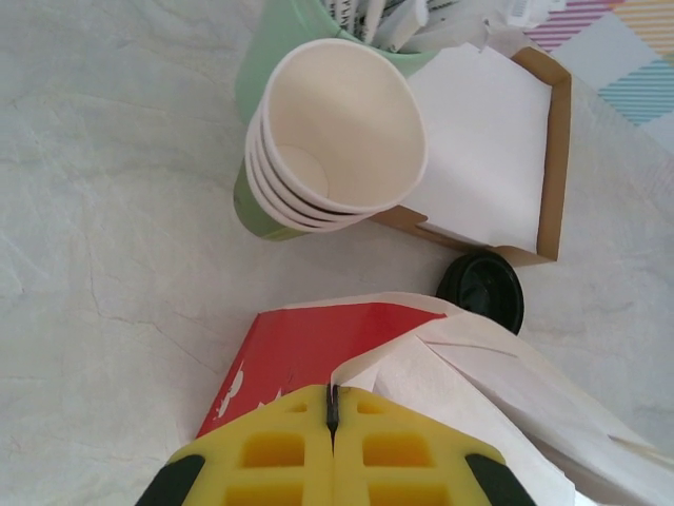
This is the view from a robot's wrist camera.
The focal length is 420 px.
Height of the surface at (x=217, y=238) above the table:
0.000 metres.
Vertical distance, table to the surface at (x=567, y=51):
0.018 metres.
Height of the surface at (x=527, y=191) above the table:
0.039 metres.
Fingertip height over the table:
0.236 metres.
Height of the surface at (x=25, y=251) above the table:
0.000 metres.
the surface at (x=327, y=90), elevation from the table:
0.127 metres.
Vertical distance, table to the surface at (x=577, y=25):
0.047 metres.
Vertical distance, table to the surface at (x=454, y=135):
0.040 metres.
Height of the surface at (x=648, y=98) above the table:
0.036 metres.
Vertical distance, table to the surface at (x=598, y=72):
0.022 metres.
